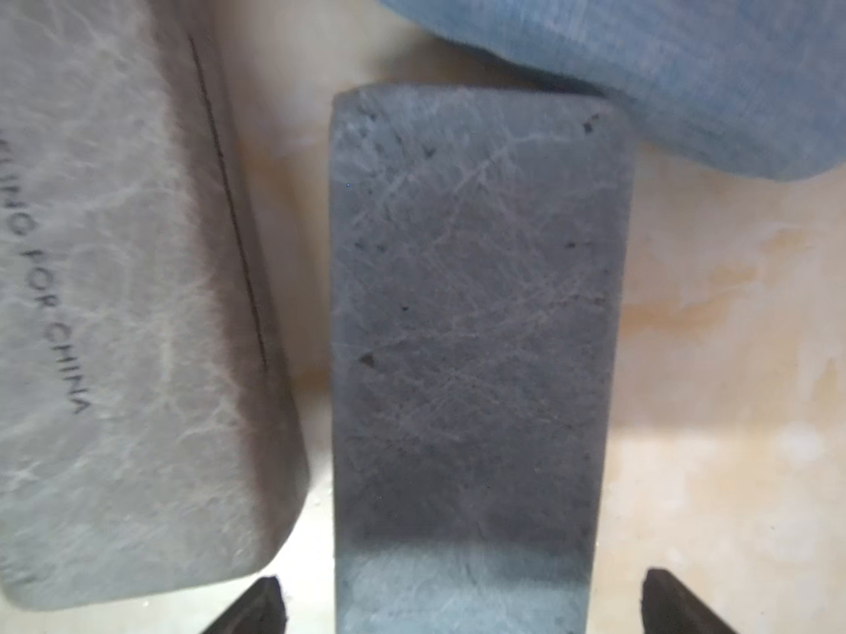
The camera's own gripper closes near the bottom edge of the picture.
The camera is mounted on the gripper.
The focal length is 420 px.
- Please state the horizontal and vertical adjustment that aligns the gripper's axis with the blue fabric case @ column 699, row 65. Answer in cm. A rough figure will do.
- 5 centimetres right / 10 centimetres up.
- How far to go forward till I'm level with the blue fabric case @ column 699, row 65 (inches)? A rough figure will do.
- 2 inches.
